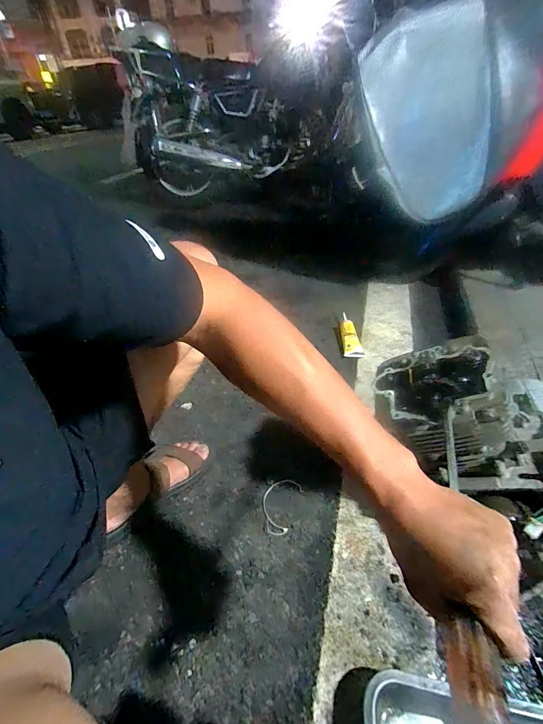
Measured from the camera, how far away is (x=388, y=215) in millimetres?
1140

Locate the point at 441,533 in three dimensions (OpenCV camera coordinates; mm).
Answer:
(125, 125, 248)

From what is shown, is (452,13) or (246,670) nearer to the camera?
(246,670)

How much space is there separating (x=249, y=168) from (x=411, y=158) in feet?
4.19

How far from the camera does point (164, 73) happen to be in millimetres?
1786

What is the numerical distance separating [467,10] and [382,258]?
2.089 feet

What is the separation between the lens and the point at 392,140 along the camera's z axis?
1.01 metres

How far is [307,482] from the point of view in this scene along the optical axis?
663mm

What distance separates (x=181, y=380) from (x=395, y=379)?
317 mm

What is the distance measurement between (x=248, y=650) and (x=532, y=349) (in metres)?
0.92

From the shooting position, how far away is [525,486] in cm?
45.5

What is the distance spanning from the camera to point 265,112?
1885 mm

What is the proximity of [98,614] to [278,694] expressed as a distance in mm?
284

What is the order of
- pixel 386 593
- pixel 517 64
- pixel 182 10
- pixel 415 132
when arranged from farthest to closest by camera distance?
1. pixel 182 10
2. pixel 415 132
3. pixel 517 64
4. pixel 386 593

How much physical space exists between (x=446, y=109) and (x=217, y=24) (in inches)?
57.33

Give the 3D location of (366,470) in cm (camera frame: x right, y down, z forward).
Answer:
(7.9, 9.0, 28.2)

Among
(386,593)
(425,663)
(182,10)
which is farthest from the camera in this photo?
(182,10)

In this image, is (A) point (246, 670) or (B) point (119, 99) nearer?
(A) point (246, 670)

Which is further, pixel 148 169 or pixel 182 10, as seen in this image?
pixel 148 169

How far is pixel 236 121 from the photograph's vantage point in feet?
6.27

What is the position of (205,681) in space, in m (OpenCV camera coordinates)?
(-0.087, 0.425, 0.451)

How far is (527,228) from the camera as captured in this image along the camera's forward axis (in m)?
1.06

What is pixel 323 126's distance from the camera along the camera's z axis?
1837 millimetres
